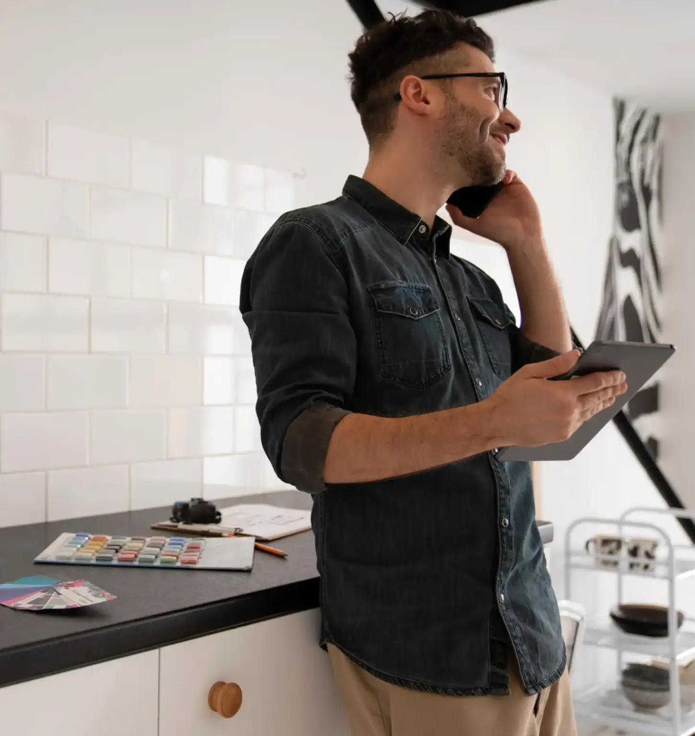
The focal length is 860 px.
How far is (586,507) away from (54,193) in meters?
2.33

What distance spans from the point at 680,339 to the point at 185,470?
111 inches

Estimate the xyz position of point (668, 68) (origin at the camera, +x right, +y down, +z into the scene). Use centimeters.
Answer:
(123, -115, 330)

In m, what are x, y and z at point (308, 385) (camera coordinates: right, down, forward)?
(-0.04, 0.02, 0.96)

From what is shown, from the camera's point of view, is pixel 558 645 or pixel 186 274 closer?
pixel 558 645

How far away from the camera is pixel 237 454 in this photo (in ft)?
6.58

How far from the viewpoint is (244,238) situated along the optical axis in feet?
6.60

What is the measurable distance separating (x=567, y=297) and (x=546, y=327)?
1965mm

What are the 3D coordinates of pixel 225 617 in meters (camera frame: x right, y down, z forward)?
(-0.15, 0.31, 1.06)

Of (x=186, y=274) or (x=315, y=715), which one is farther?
(x=186, y=274)

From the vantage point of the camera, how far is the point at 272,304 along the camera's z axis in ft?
3.28

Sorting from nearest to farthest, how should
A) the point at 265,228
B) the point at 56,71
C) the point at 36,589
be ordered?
the point at 36,589
the point at 56,71
the point at 265,228

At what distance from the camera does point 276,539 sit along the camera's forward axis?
1.44 metres

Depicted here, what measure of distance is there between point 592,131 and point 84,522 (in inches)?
105

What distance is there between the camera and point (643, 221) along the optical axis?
3.84m

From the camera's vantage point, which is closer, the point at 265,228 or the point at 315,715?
the point at 315,715

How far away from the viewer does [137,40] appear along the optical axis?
5.98 ft

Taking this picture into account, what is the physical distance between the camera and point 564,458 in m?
1.14

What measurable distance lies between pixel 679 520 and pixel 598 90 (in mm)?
1860

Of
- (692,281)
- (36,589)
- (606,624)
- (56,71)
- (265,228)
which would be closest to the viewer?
(36,589)

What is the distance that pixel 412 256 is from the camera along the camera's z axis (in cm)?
115

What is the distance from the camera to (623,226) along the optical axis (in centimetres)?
367

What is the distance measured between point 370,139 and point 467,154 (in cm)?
15
